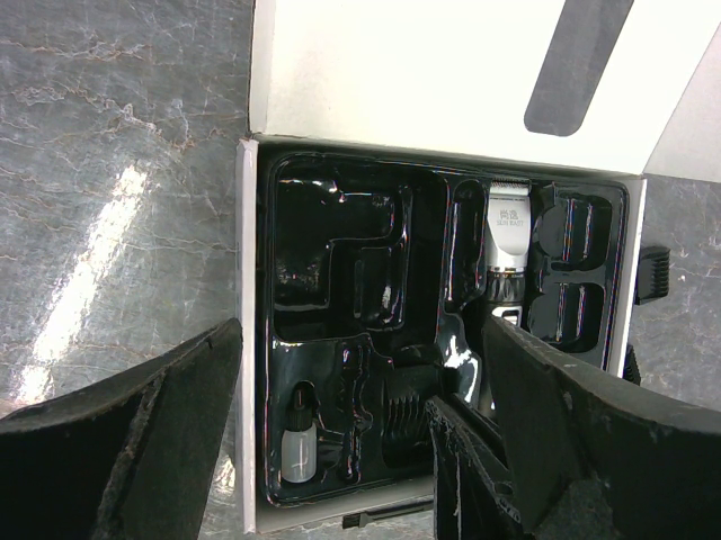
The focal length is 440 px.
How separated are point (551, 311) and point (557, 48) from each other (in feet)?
0.562

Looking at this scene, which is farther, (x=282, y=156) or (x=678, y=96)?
(x=678, y=96)

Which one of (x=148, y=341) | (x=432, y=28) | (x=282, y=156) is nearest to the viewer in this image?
(x=432, y=28)

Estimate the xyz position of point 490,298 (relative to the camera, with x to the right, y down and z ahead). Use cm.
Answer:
(8.0, 1.8, 28.6)

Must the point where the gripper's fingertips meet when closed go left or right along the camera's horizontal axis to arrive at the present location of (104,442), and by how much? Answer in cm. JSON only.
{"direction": "left", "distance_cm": 4.1}

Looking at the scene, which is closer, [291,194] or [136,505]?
[136,505]

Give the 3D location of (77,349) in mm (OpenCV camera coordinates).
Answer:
(-160, 43, 243)

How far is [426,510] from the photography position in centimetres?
33.5

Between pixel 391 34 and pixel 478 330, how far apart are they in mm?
182

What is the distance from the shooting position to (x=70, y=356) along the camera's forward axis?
0.242 m

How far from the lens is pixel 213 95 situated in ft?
0.815

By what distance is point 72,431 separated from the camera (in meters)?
0.063

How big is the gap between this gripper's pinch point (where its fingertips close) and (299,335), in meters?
0.099

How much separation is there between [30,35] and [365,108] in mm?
168

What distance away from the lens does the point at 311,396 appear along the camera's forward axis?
0.243 metres

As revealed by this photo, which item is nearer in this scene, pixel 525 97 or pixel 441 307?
pixel 525 97

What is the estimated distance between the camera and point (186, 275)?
258 mm

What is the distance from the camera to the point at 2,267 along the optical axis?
22.4cm

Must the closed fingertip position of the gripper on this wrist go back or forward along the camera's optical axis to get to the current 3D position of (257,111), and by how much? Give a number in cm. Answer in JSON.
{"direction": "forward", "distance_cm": 4.3}

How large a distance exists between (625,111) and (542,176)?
0.201 feet

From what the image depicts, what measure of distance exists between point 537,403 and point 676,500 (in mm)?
42

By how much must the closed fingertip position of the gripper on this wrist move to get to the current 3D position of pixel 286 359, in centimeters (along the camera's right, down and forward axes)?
(-4.0, 2.8, 8.3)

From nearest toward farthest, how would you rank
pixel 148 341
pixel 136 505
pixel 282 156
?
pixel 136 505
pixel 282 156
pixel 148 341

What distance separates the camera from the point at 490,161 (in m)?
0.262

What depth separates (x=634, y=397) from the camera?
0.079 m

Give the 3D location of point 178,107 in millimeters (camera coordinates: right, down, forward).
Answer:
(-104, -91, 243)

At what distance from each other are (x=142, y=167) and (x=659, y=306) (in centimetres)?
45.7
